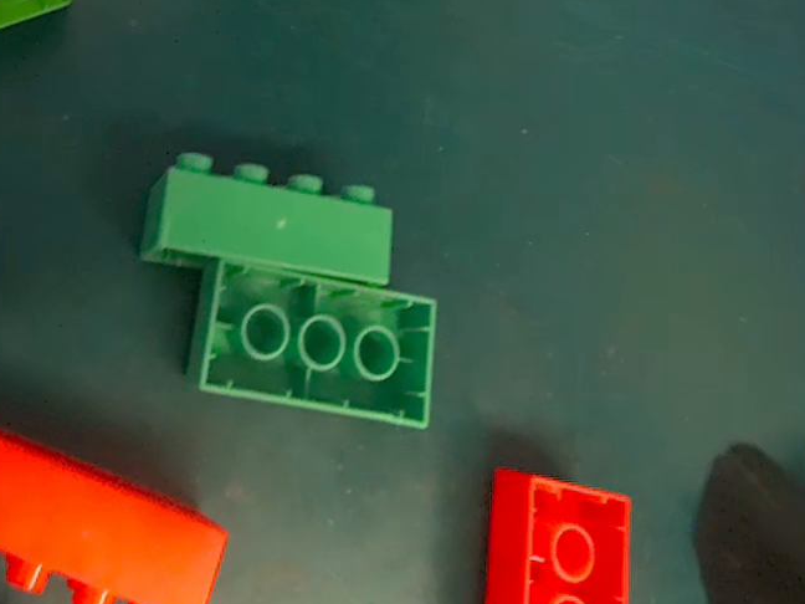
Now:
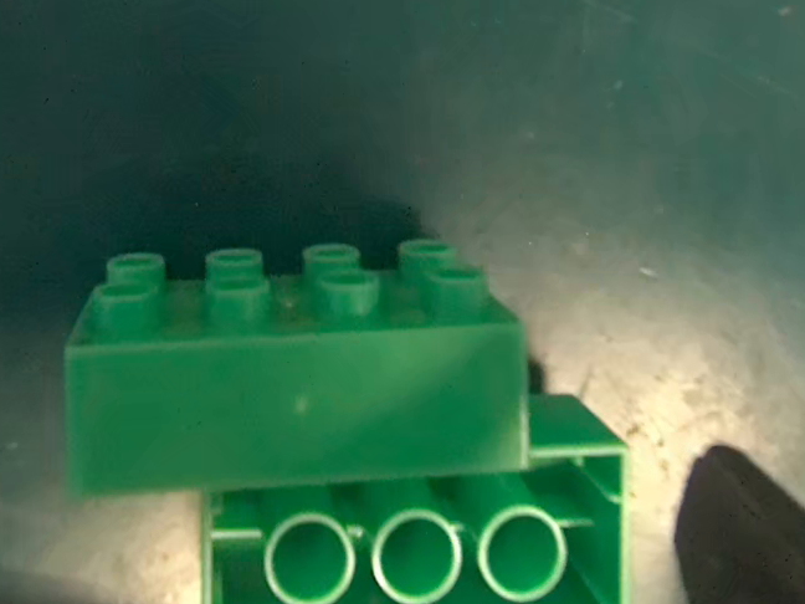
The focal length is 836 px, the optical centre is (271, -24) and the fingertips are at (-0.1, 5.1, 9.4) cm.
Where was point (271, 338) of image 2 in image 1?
[266, 187]
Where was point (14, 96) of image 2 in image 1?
[122, 77]
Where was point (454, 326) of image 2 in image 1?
[359, 204]
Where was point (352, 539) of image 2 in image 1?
[289, 324]
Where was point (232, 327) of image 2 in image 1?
[243, 187]
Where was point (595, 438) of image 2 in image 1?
[419, 294]
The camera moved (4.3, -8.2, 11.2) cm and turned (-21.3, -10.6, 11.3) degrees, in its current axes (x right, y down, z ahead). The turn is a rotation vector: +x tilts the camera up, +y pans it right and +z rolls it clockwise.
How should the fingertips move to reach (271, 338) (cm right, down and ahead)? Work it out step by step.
In image 1: (266, 187)
Lens distortion: small
Without the rotation = (266, 187) rotated by (21.3, 10.6, -11.3) degrees = (432, -145)
Parallax in y = -145 - 338 = -483 px
Pixels from centre = -145 - (-24) = -121 px
Depth = (focal length × move down - pixels from centre × move ahead) / parallax = (836 × (-8.2) - (-121) × 11.2) / (-483) = (-6855.2 - (-1355.2)) / (-483) = -5500 / (-483) = 11.4 cm
Right of the camera ≈ 0.0 cm
Down from the camera ≈ 4.6 cm
From the fingertips = (right, down, depth) - fingertips = (0.0, 4.6, 11.4) - (-0.1, 5.1, 9.4) = (0.1, -0.5, 2.0) cm
Is that point where the fingertips would close? no
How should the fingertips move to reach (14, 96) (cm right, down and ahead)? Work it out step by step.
In image 1: (122, 77)
Lens distortion: small
Without the rotation = (122, 77) rotated by (21.3, 10.6, -11.3) degrees = (269, -224)
Parallax in y = -224 - 96 = -320 px
Pixels from centre = -224 - (-24) = -200 px
Depth = (focal length × move down - pixels from centre × move ahead) / parallax = (836 × (-8.2) - (-200) × 11.2) / (-320) = (-6855.2 - (-2240)) / (-320) = -4615.2 / (-320) = 14.4 cm
Right of the camera ≈ -4.4 cm
Down from the camera ≈ 1.9 cm
From the fingertips = (right, down, depth) - fingertips = (-4.4, 1.9, 14.4) - (-0.1, 5.1, 9.4) = (-4.3, -3.2, 5.0) cm
Is that point where the fingertips would close? no
